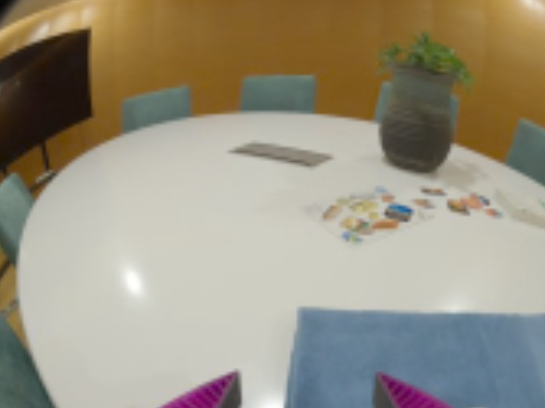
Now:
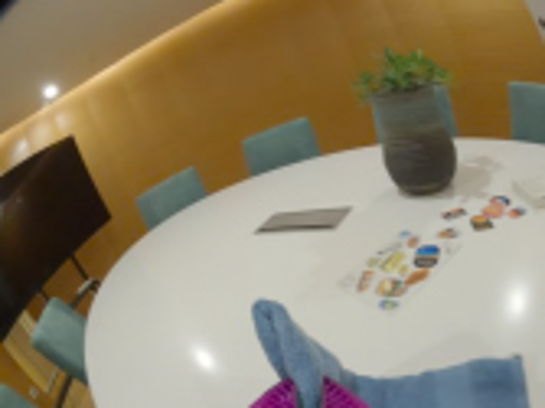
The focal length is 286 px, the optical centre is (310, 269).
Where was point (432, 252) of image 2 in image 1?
[404, 211]
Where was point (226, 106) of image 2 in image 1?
[241, 44]
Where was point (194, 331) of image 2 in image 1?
[139, 218]
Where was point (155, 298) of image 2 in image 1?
[109, 186]
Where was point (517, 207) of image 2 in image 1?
[495, 209]
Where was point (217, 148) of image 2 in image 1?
[215, 80]
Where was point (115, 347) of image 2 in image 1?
[56, 224]
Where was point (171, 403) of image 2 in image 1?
[92, 280]
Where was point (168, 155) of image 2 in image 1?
[167, 72]
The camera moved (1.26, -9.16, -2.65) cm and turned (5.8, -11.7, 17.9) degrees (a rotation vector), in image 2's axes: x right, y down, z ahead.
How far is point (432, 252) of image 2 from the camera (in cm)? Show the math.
Same point in image 1: (404, 211)
Lens distortion: too large to triangulate
Depth by eye ~ 50.3 cm
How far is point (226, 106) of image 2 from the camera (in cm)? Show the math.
Same point in image 1: (241, 44)
Lens distortion: too large to triangulate
Depth by eye ~ 261.1 cm
